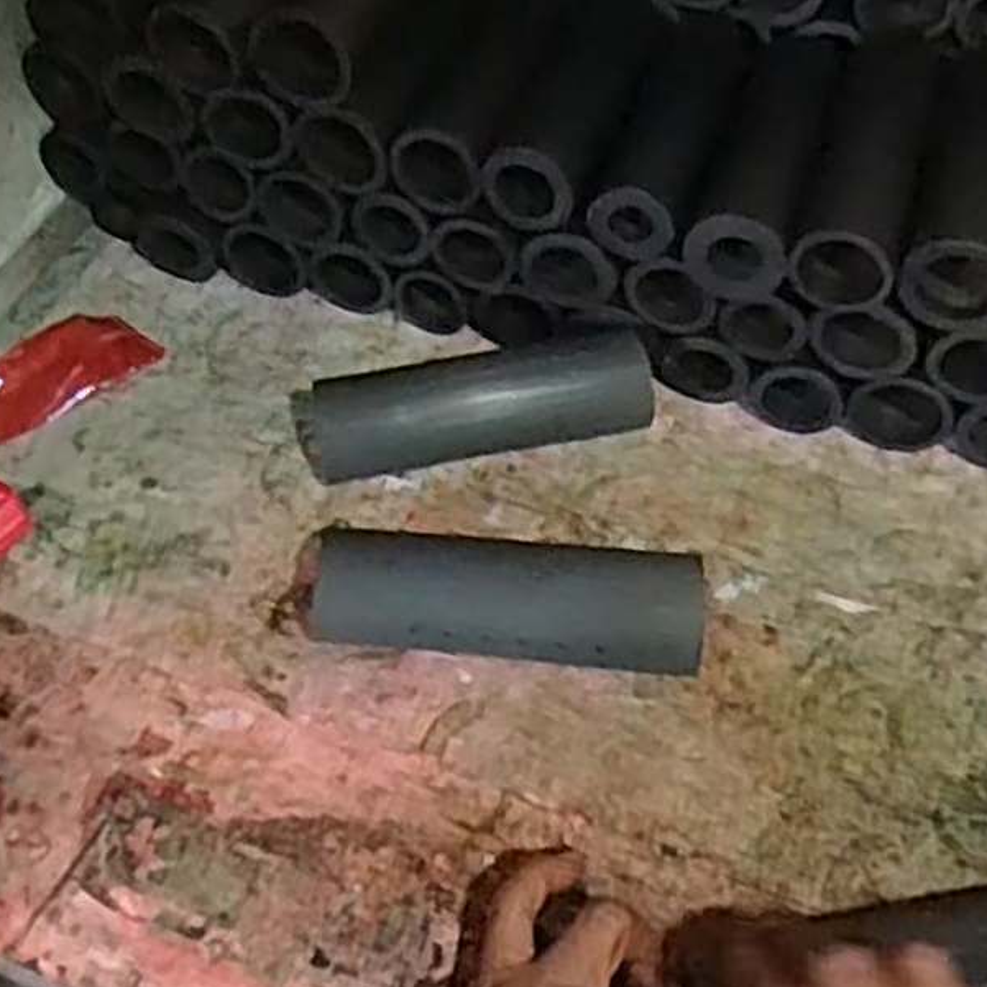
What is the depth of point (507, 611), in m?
0.543
